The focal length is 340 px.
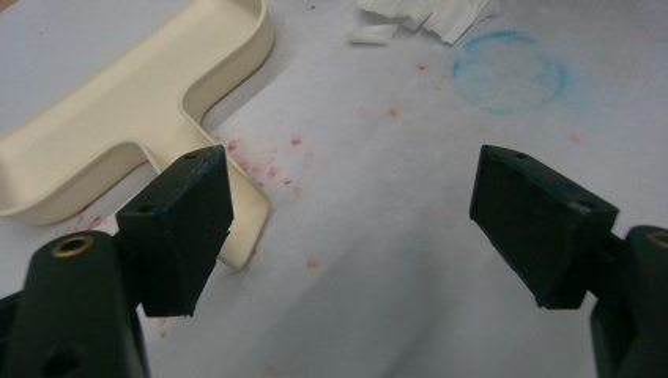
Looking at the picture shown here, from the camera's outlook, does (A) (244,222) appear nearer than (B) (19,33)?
Yes

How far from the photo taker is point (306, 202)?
0.139 metres

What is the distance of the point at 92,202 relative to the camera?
16.5cm

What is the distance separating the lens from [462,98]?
14.6 cm

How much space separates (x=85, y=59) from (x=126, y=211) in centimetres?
22.4

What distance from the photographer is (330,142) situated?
0.151 meters

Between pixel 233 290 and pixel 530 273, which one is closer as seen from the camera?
pixel 530 273

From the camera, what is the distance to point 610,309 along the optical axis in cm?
6.4

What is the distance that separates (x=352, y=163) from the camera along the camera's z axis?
0.469 ft

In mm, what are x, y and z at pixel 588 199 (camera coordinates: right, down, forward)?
(53, 2, 70)

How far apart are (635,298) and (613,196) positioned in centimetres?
7.4

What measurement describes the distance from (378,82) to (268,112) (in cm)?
5.5

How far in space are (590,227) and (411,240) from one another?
61 mm

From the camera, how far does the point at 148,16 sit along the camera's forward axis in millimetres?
238

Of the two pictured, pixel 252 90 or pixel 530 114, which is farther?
pixel 252 90

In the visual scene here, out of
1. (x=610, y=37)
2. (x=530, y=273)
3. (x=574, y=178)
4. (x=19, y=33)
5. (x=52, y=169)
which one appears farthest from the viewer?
(x=19, y=33)

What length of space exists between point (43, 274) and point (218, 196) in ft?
0.136

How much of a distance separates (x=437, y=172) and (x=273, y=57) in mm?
112

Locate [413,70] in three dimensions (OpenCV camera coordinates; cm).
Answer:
(3.8, -5.6, 15.9)

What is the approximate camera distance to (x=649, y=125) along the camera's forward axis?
123 millimetres

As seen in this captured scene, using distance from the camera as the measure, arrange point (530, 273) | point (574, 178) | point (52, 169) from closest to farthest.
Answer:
1. point (530, 273)
2. point (574, 178)
3. point (52, 169)

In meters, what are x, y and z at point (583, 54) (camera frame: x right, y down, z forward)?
(0.106, -0.057, 0.143)

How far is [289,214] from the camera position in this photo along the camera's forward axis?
138mm
